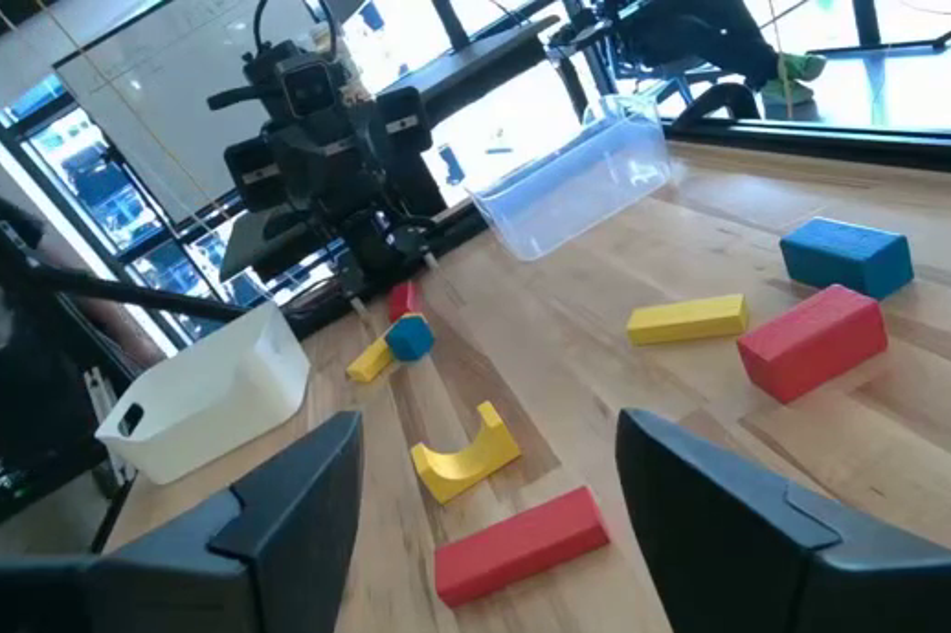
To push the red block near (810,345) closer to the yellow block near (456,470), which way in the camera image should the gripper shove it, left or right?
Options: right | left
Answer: left
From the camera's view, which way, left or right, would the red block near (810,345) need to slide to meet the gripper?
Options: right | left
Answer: left
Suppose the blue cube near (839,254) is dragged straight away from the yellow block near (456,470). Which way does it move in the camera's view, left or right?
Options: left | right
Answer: right
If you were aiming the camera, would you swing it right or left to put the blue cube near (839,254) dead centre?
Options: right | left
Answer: right
